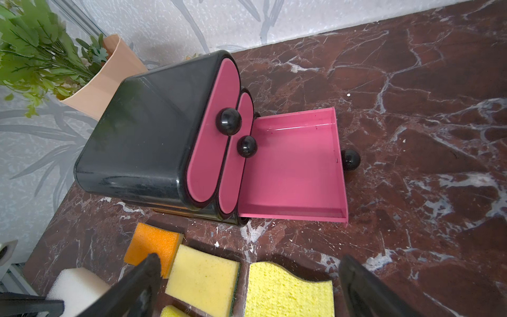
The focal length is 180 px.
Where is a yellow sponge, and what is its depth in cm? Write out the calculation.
Pixel: (280, 294)
Endpoints: (247, 289), (332, 289)
Size in the image = 332 − 247 = 85 px
Physical size ≈ 11.0 cm
Depth = focal length × physical size / size in the image = 180 × 11.0 / 85 = 23.3 cm
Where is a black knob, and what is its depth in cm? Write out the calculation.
Pixel: (228, 117)
Endpoints: (215, 121), (241, 121)
Size in the image = 241 − 215 = 26 px
Physical size ≈ 3.0 cm
Depth = focal length × physical size / size in the image = 180 × 3.0 / 26 = 20.8 cm
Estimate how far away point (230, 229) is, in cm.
31.6
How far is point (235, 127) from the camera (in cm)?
20.4
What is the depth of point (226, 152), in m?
0.231
